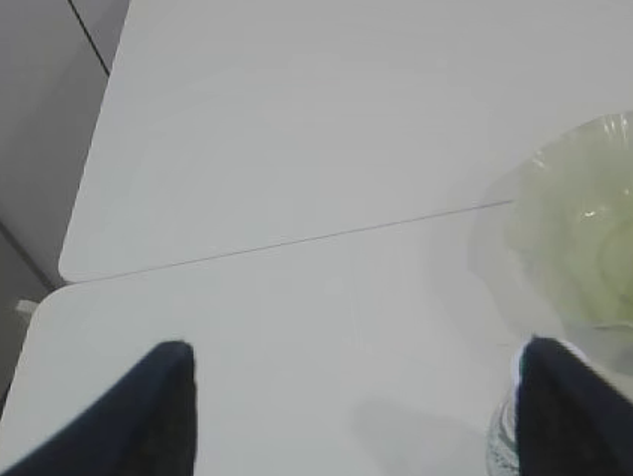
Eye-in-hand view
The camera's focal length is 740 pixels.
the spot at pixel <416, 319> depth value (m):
0.53
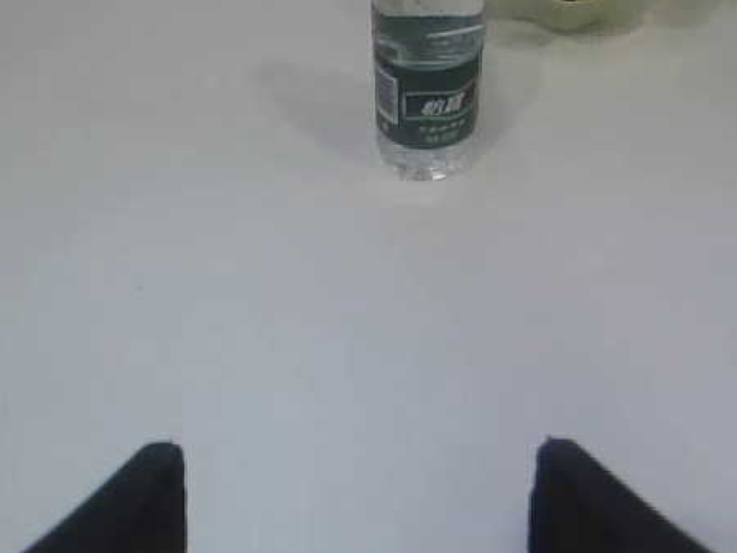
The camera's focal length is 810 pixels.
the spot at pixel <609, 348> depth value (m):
0.40
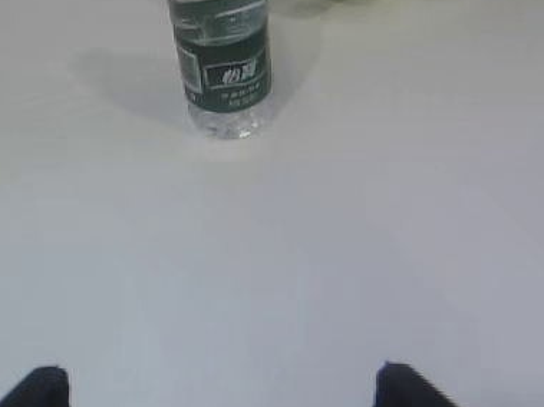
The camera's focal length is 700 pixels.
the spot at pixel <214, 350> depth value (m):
0.38
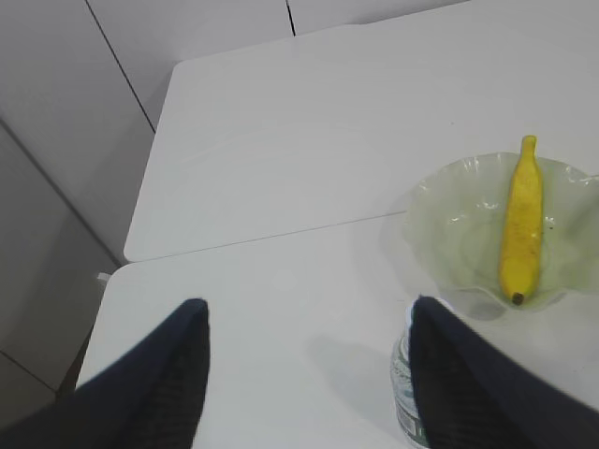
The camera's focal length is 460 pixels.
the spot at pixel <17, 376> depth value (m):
1.12
